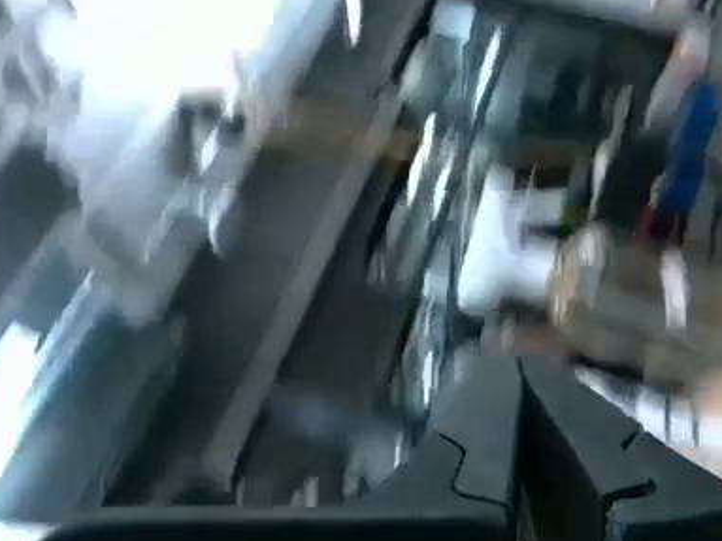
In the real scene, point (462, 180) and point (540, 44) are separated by 0.89 m, point to point.
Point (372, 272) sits 3.37 m from the camera.
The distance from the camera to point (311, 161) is 3.51 m.
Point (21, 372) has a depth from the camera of 3.00 m.
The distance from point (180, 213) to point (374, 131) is 1.13 m.
